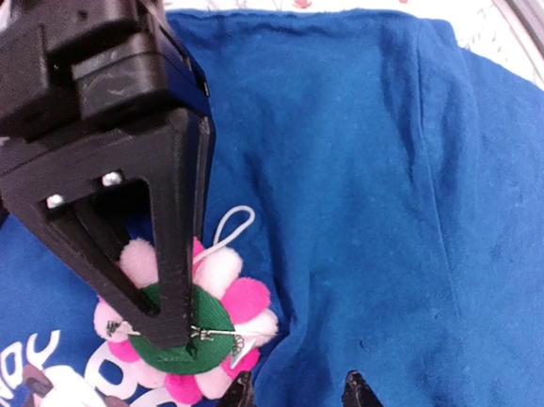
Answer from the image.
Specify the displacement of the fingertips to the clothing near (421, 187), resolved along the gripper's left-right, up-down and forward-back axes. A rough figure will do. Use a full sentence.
Along the gripper's own axes, the clothing near (421, 187) is offset from the fingertips by 5 cm right, 5 cm up and 6 cm forward.
